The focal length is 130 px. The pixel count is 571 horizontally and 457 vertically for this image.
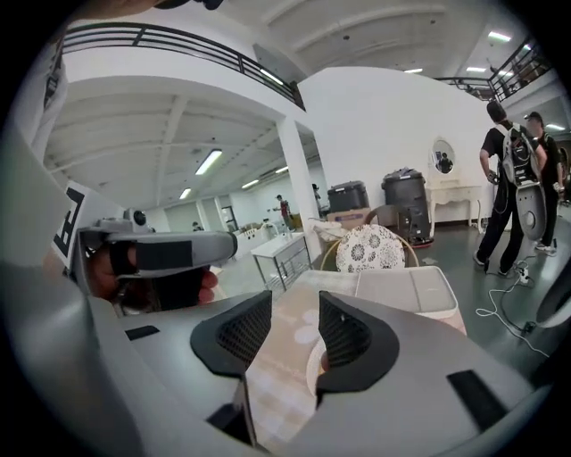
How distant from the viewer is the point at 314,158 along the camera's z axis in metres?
4.508

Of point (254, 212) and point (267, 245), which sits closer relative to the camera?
point (267, 245)

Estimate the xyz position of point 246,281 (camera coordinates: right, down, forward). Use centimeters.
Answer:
(-86.7, 111.0, 251.6)

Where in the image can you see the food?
(326, 361)

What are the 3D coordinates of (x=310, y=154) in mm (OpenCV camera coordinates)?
(753, -2564, 4446)

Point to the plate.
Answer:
[312, 374]

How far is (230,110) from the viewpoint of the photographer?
1486mm

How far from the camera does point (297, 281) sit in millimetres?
594

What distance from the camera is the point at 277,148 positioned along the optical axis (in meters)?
3.364

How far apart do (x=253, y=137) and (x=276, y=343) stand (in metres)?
3.197

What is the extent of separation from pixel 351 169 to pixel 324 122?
109.1cm

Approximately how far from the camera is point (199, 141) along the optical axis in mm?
1897

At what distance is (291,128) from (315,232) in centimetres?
161.6

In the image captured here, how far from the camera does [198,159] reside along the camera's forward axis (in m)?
2.489

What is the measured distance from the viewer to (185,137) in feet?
5.320

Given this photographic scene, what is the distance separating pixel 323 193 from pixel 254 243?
3.002m

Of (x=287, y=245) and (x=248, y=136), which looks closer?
(x=287, y=245)

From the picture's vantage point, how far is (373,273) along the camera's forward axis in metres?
0.468

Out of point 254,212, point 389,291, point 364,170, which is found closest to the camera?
point 389,291
